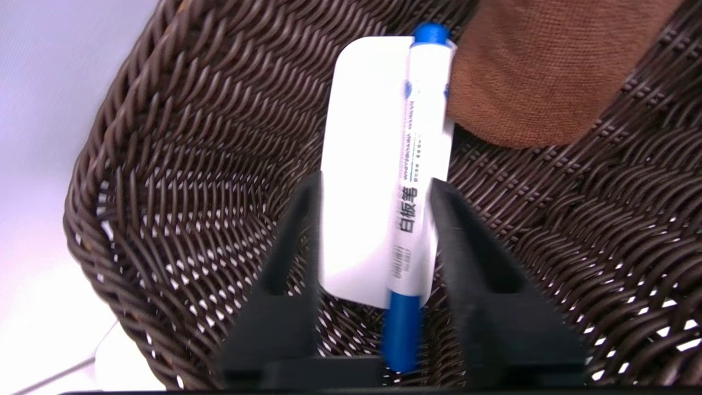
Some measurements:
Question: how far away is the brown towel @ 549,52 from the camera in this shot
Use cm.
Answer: ~11.1 centimetres

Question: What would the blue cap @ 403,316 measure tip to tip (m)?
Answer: ~0.037 metres

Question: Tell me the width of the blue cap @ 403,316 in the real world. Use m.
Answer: ~0.018 metres

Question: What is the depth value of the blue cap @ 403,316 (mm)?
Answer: ~166 millimetres

